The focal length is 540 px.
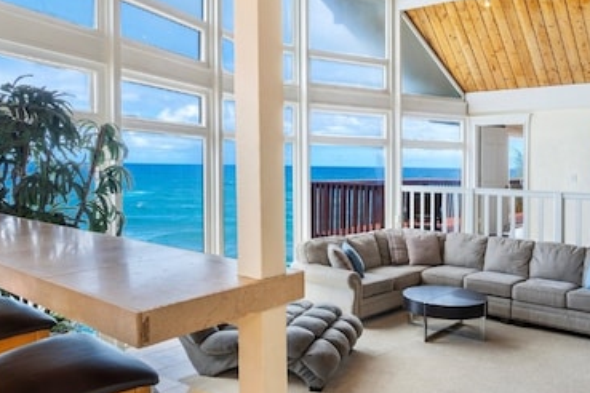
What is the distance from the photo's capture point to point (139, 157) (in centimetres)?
532

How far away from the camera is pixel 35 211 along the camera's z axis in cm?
356

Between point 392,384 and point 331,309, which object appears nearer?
point 392,384

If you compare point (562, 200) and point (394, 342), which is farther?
point (562, 200)

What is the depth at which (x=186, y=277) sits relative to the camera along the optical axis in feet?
4.55

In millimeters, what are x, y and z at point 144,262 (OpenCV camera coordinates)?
(-422, 191, 1545)

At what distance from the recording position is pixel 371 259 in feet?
20.6

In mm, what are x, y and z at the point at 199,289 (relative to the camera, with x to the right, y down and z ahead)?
(-221, 219, 1259)

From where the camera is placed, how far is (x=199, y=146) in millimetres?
5853

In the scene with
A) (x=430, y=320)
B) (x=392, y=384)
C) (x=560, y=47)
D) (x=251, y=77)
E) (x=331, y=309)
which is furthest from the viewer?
(x=560, y=47)

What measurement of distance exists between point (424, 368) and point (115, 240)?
3004mm

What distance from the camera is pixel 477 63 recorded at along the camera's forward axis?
819 centimetres

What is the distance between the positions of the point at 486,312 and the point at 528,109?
13.7 feet

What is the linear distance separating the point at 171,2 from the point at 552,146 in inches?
223

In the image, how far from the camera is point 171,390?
123 inches

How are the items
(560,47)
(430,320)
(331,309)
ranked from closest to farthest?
(331,309) < (430,320) < (560,47)

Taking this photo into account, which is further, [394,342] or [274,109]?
[394,342]

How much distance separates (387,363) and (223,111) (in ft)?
10.4

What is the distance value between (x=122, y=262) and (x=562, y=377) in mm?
3688

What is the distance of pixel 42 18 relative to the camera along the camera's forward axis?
14.3ft

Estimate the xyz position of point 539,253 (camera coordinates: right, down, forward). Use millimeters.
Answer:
(2636, 615, 5681)

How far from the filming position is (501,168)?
8993mm

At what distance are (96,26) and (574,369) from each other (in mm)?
4858
